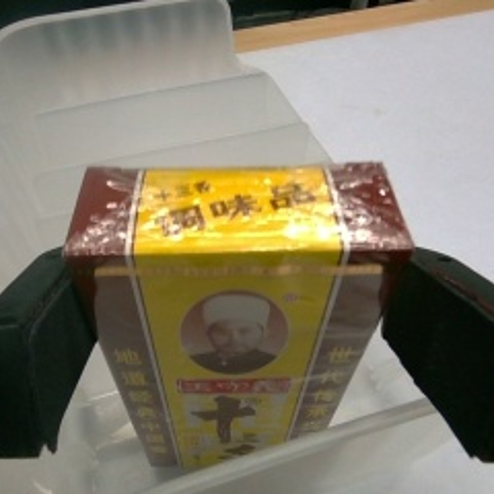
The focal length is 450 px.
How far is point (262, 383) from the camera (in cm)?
10.5
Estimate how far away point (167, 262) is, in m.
0.077
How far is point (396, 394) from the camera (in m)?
0.181
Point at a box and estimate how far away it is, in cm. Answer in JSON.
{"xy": [235, 262], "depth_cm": 7.7}
